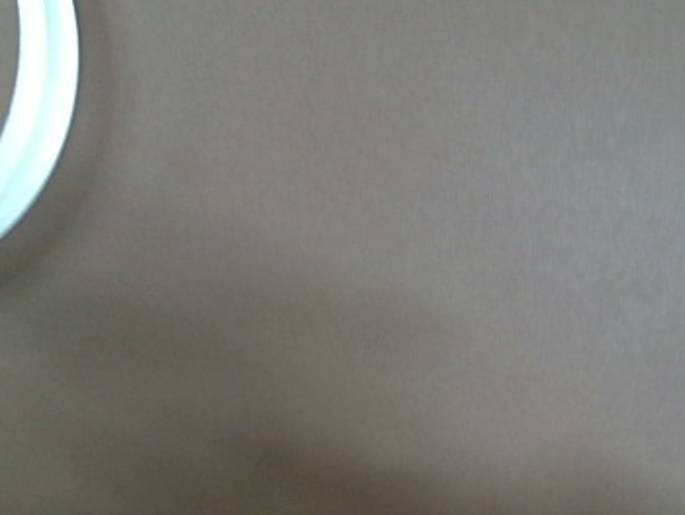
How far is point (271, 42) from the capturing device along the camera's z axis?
0.824 feet

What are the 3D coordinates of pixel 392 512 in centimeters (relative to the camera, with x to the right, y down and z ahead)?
(1.7, 8.7, 25.2)

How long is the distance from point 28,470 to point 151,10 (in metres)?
0.161

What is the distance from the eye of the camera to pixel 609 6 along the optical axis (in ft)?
0.794

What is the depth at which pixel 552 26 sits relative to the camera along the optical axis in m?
0.244

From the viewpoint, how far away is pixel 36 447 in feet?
0.858

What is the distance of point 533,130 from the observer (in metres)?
0.245

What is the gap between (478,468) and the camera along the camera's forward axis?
24.9 centimetres

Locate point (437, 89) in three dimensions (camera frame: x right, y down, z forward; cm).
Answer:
(3.0, -5.3, 24.7)

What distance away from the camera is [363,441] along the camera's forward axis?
25.2 centimetres

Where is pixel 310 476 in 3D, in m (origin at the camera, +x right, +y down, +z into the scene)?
(-0.011, 0.075, 0.254)

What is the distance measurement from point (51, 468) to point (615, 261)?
204 millimetres

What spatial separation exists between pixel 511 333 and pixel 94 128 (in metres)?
0.153

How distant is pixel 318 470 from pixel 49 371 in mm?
98

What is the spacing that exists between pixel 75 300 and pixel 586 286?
170 millimetres

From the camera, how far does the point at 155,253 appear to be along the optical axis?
0.256m

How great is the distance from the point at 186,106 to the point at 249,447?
11.5cm

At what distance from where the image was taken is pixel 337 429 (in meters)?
0.253
